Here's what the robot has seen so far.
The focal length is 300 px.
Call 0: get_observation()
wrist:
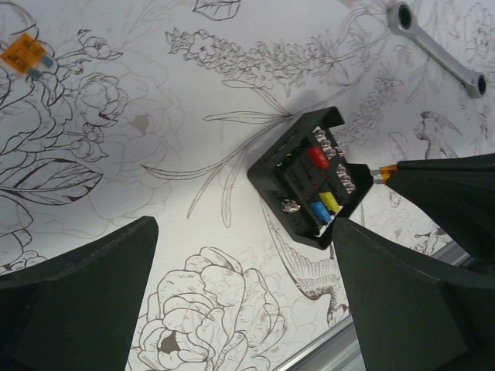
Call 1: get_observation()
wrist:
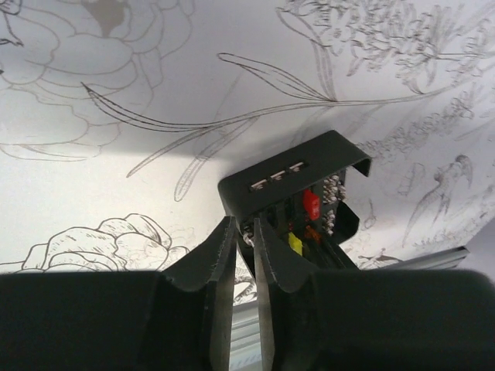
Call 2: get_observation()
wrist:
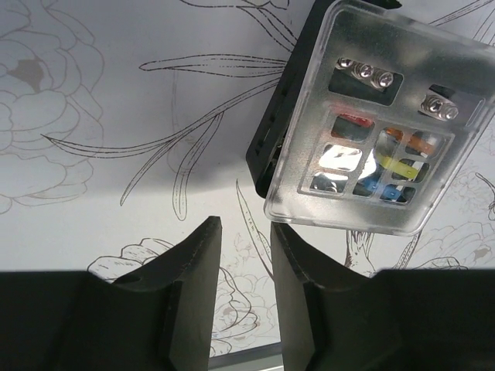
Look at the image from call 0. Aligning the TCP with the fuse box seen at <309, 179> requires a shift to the right.
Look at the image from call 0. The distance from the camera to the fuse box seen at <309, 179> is 245 millimeters.
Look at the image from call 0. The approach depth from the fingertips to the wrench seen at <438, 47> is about 292 millimeters.
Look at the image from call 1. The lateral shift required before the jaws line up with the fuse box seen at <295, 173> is 34 millimeters to the right.
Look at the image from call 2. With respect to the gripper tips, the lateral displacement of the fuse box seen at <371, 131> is 55 millimeters to the right.
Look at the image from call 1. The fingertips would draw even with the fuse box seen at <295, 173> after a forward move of 37 millimeters.
